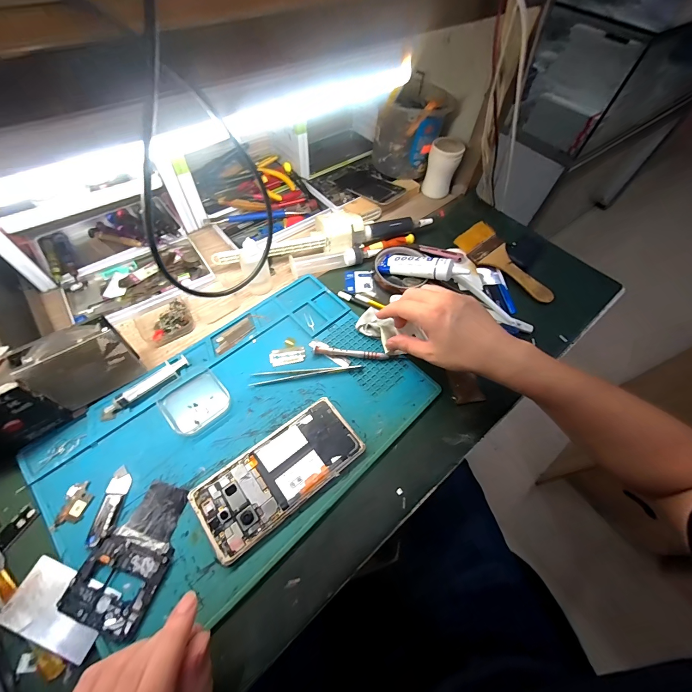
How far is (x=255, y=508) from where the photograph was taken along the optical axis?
29.7cm

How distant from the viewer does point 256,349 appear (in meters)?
0.393

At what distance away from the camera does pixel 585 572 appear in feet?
3.154

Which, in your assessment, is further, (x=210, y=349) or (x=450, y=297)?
(x=210, y=349)

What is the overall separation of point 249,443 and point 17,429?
208mm

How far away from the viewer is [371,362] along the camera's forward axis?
39.2 cm

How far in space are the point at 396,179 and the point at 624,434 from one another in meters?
0.504

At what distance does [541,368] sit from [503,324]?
13.6 centimetres

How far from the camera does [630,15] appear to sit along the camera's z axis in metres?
0.882

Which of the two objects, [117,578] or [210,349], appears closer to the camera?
[117,578]

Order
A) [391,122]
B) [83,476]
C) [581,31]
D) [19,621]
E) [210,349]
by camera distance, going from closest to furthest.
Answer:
[19,621]
[83,476]
[210,349]
[391,122]
[581,31]

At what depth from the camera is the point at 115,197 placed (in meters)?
0.418

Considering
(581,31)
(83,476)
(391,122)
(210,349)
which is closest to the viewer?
(83,476)

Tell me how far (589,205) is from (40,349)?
8.617ft

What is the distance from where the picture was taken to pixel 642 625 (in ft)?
2.882

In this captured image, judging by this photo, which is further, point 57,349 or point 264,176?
point 264,176

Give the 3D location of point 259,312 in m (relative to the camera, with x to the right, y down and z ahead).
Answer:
(-0.114, -0.044, 0.420)

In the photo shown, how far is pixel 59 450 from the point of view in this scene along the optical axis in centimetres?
32.0

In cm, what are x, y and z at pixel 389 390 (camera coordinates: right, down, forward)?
(5.1, 5.2, 37.6)

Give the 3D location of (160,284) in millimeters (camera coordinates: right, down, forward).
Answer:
(-256, -85, 438)

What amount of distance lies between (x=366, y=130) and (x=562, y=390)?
635mm

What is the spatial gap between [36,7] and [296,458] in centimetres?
34.7

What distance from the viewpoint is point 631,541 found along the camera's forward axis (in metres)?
0.967
